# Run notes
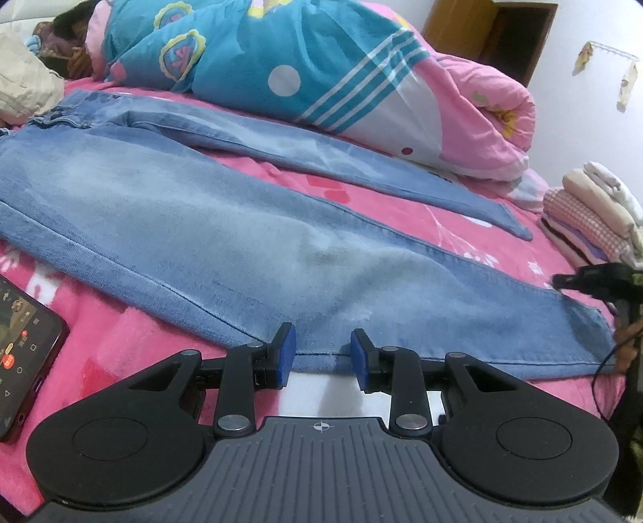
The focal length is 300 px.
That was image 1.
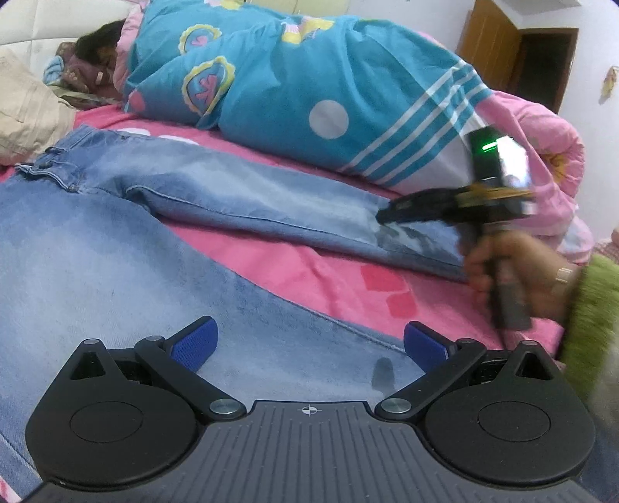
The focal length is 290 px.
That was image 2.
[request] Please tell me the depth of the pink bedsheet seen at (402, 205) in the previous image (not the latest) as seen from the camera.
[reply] approximately 386 mm
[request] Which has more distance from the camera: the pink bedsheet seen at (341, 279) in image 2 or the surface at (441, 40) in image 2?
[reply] the surface at (441, 40) in image 2
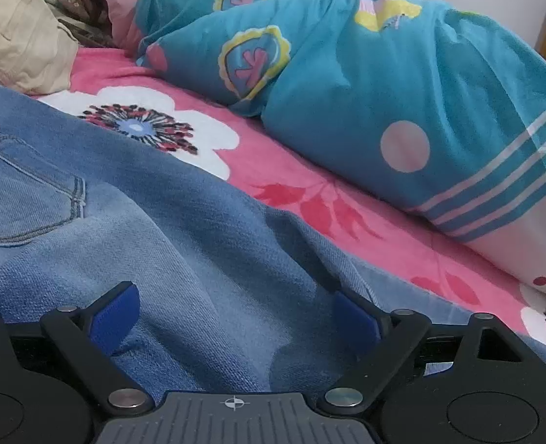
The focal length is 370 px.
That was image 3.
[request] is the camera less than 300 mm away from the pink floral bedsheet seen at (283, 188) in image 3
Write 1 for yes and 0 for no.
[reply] 0
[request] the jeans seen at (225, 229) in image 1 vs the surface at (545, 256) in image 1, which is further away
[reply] the surface at (545, 256) in image 1
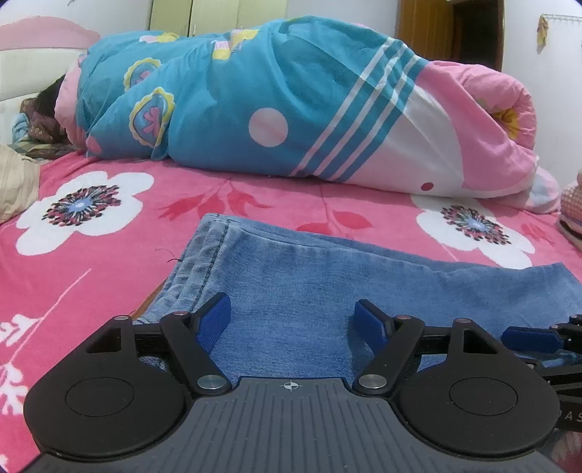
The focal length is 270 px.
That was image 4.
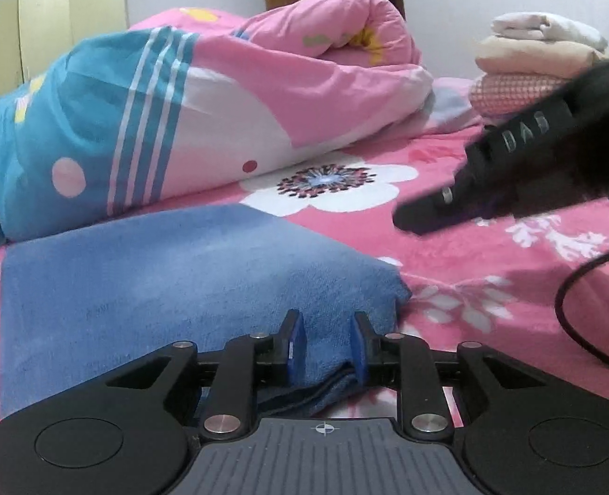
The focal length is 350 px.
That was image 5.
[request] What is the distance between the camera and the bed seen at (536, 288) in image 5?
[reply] approximately 186 mm
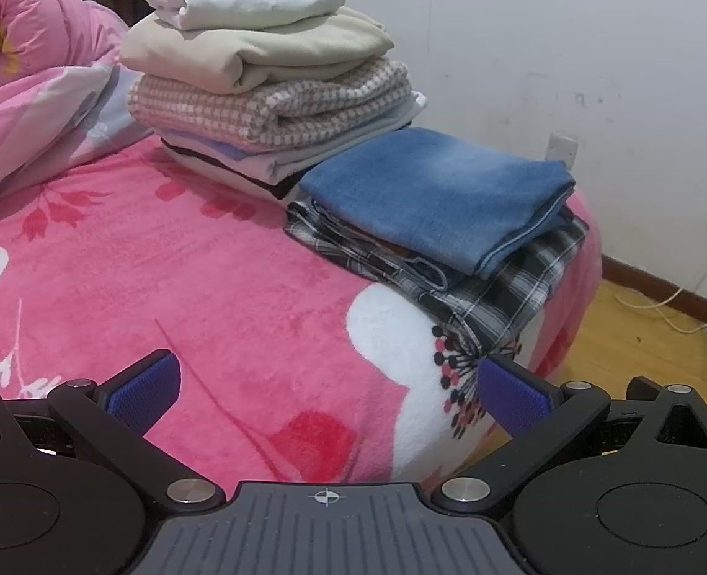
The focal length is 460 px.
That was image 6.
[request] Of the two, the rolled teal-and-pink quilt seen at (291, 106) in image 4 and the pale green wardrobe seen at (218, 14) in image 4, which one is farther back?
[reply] the pale green wardrobe
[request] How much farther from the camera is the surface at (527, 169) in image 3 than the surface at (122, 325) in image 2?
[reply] 224 mm
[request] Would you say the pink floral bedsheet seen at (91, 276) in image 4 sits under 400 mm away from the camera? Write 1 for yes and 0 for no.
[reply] 1
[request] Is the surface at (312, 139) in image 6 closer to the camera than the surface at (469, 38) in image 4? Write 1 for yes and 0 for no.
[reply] 1
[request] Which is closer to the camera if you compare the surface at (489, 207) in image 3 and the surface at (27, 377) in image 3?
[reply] the surface at (27, 377) in image 3
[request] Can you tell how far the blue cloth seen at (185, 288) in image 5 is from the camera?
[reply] approximately 179 mm
